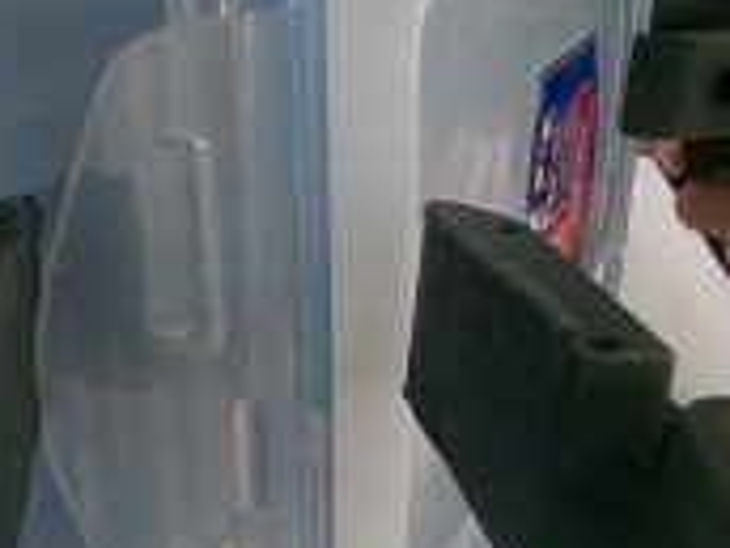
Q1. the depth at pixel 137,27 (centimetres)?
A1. Approximately 9.5 centimetres.

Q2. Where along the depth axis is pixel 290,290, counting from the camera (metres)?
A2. Approximately 0.095 metres.

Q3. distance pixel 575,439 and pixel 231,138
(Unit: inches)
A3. Approximately 1.7 inches.

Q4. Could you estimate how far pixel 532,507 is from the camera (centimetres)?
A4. Approximately 8.7 centimetres.

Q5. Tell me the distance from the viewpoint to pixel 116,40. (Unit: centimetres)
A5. Approximately 9.7 centimetres.

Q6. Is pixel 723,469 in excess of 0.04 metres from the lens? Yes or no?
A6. Yes.

